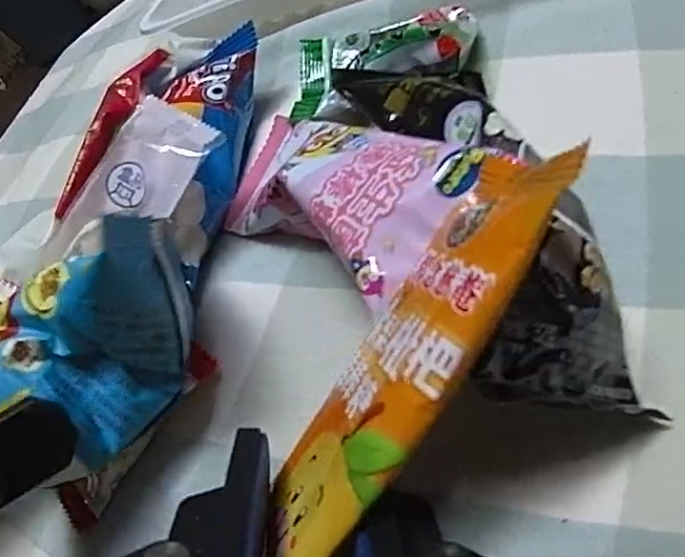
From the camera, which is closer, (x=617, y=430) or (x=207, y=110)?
(x=617, y=430)

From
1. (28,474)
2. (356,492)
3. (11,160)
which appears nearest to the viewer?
(356,492)

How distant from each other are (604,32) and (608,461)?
0.516 ft

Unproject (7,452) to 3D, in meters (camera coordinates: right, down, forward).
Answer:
(-0.073, 0.038, 0.108)

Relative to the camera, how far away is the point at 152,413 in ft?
0.473

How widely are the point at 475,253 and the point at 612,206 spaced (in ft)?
0.268

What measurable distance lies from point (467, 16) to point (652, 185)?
110 millimetres

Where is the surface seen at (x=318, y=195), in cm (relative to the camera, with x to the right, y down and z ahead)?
(-0.6, -2.1, 14.7)

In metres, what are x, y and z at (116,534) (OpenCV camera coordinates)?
(-0.065, 0.074, 0.149)

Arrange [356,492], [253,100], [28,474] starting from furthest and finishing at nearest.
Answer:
[253,100] > [28,474] > [356,492]

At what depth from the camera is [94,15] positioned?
7.396 feet

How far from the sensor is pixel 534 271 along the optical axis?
4.32 inches

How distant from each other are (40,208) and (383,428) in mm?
288

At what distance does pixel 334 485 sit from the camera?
9.2 cm

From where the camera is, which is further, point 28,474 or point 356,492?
point 28,474

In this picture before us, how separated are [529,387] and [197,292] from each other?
0.126 metres

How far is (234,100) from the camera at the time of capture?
8.78 inches

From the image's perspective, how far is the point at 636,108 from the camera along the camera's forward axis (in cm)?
16.3

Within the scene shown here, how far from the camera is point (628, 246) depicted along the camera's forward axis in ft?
0.456

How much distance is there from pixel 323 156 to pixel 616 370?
9.3 cm

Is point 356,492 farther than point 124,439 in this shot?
No

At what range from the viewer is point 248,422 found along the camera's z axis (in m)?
0.154

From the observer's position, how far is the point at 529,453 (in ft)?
0.391
